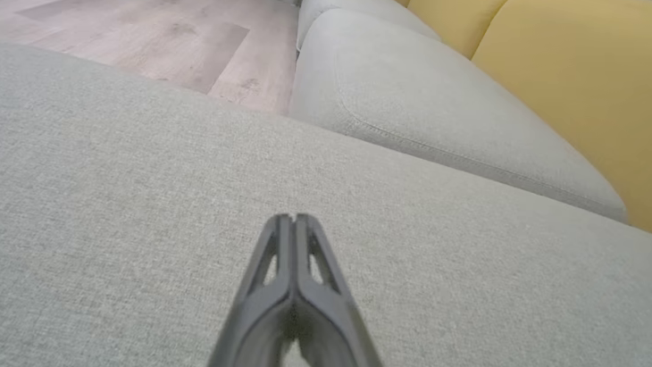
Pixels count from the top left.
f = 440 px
Operator: What distance separates the spot at pixel [441, 334] from the camera, in centimetres? No need to be exact. Digits only.
Robot: 24
Operator: I'm trying to tell which is farther from the camera, the spot at pixel [237, 85] or the spot at pixel [489, 209].
Robot: spot at pixel [237, 85]
Operator: What distance separates the spot at pixel [87, 262] from the camera, in centimetres? No need to be exact. Digits only.
Robot: 20
Operator: I need the actual distance from the spot at pixel [422, 302] to the spot at pixel [87, 262], not the on-screen one. Give it in centimetres. No need to be exact. Digits only.
Robot: 18
Operator: Identify the one closer to the camera: the spot at pixel [422, 302] or the spot at pixel [28, 102].
Robot: spot at pixel [422, 302]
Operator: Is the spot at pixel [615, 98] out past 48 cm from the camera?
Robot: yes
